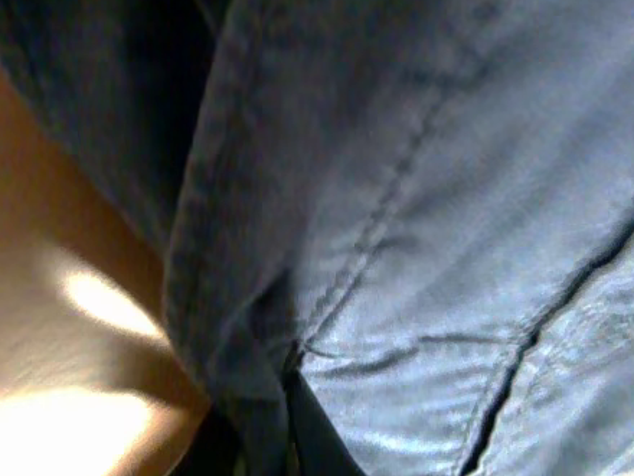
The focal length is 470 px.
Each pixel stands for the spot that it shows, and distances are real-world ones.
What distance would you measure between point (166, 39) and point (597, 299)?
188mm

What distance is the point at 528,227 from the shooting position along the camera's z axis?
146 mm

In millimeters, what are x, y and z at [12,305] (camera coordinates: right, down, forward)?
(-43, 10, 62)

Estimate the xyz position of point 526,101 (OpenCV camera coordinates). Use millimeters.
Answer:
(51, -34, 120)

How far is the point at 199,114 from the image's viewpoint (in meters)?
0.07

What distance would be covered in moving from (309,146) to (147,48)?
3.6 centimetres

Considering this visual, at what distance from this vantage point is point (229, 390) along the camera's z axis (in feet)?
0.27

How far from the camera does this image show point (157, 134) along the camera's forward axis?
67mm

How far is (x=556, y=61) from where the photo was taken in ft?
0.39

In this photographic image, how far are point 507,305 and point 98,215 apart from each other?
0.441ft

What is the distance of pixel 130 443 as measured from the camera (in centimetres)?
9.0

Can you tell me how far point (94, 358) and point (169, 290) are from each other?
0.054 feet

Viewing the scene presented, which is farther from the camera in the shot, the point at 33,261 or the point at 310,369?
the point at 310,369

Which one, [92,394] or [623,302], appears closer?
[92,394]

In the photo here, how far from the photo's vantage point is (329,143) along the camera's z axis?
9.1 cm

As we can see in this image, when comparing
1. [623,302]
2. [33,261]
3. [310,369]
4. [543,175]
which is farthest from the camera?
[623,302]

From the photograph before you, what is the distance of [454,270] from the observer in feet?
0.44

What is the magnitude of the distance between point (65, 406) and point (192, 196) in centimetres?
4.2

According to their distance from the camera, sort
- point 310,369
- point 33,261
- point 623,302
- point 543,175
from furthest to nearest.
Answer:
point 623,302 → point 543,175 → point 310,369 → point 33,261

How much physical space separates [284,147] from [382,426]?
3.78 inches

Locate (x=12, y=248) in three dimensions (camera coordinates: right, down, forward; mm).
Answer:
(-41, 1, 58)

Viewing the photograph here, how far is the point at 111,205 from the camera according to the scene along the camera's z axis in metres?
0.06

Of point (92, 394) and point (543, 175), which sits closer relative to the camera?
point (92, 394)
